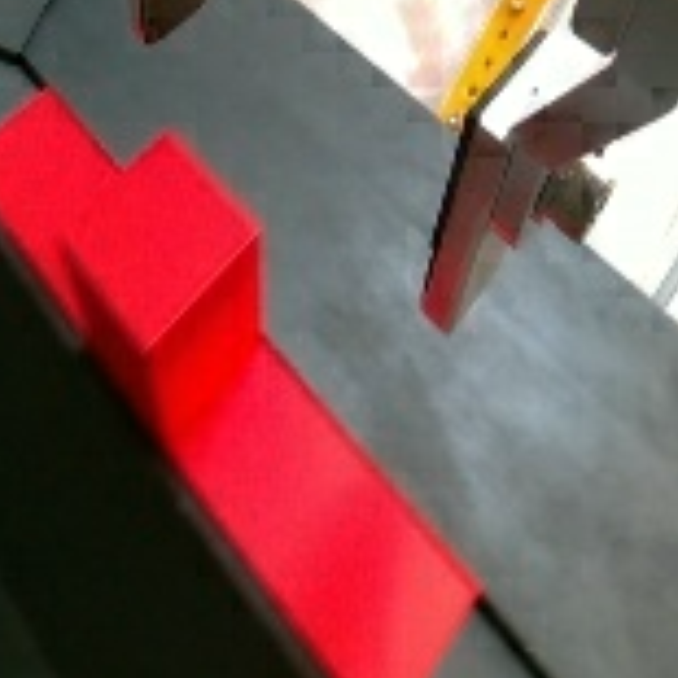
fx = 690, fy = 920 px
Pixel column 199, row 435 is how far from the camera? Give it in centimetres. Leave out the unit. 15.3
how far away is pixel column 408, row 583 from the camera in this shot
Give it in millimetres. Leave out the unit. 146
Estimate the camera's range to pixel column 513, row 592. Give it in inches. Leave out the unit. 14.0
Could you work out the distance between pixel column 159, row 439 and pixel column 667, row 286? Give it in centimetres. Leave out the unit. 43.4
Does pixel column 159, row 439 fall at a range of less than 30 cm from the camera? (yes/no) Yes.
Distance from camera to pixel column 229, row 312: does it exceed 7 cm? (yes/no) Yes.
